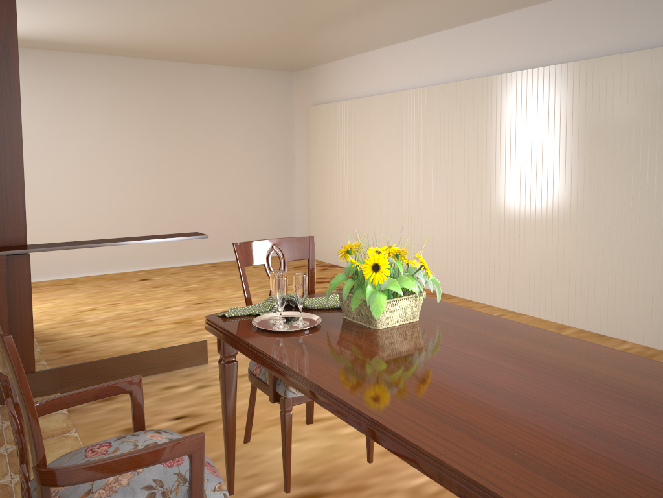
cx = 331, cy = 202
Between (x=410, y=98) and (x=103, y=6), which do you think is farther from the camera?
(x=410, y=98)

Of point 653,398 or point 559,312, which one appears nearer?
point 653,398

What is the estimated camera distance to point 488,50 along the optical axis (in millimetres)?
4905

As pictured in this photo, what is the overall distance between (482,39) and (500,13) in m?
0.28

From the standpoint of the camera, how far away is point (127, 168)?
658 centimetres

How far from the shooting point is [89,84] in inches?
248

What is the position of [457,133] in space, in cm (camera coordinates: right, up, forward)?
(113, 63, 516)

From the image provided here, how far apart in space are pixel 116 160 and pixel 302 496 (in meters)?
5.21

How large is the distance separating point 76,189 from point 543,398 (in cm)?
612

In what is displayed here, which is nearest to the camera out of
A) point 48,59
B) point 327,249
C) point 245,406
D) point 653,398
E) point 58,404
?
point 653,398

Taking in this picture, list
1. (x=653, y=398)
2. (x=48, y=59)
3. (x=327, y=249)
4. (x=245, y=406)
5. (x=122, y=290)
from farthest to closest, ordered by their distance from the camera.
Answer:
(x=327, y=249) → (x=48, y=59) → (x=122, y=290) → (x=245, y=406) → (x=653, y=398)

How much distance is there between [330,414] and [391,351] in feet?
5.12

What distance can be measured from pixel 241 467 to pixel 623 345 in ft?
9.08

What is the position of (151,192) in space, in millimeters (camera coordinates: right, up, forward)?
(-2125, 128, 6746)

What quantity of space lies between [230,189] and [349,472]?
17.5 feet

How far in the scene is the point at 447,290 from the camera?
5.35 m

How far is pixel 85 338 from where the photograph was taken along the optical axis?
407 cm

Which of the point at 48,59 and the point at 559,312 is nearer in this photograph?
the point at 559,312

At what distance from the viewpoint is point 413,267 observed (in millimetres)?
1692

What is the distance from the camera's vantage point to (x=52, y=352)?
3780 millimetres

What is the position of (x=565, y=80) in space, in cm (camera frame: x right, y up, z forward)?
(173, 90, 422)

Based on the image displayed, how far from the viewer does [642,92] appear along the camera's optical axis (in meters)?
3.75

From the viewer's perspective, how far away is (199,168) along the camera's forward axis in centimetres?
705
